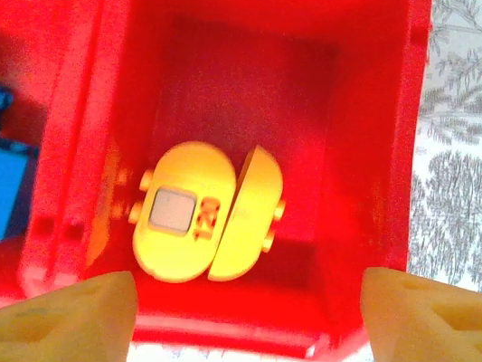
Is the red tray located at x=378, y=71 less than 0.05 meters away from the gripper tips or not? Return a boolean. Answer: False
